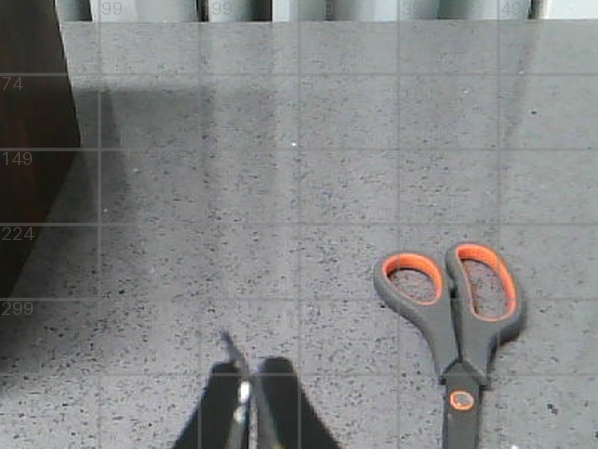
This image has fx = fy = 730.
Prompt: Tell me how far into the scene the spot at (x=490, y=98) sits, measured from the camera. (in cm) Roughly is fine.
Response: About 59 cm.

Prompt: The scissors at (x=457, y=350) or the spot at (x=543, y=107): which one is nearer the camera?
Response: The scissors at (x=457, y=350) sits closer.

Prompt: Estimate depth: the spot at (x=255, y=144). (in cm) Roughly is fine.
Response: Roughly 54 cm from the viewpoint.

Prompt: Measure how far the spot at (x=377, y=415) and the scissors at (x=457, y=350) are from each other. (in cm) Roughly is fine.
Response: Approximately 5 cm.

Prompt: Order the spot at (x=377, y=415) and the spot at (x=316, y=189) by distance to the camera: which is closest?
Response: The spot at (x=377, y=415), I think.

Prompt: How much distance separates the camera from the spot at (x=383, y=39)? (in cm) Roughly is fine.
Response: It's roughly 69 cm from the lens.

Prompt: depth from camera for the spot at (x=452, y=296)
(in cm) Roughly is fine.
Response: The spot at (x=452, y=296) sits about 41 cm away.

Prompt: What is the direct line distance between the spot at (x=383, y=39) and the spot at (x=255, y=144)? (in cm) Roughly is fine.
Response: I get 22 cm.

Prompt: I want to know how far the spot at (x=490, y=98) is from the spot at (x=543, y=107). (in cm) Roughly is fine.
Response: approx 4 cm

